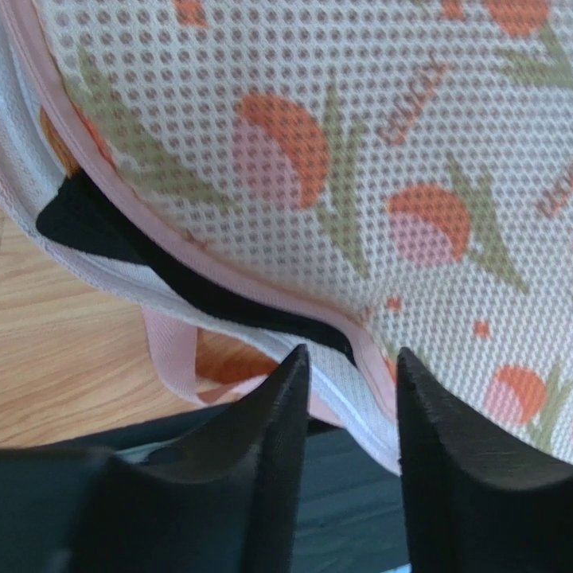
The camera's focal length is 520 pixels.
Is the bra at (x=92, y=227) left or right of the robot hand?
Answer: left
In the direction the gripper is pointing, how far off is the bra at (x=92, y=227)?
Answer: 1.7 cm
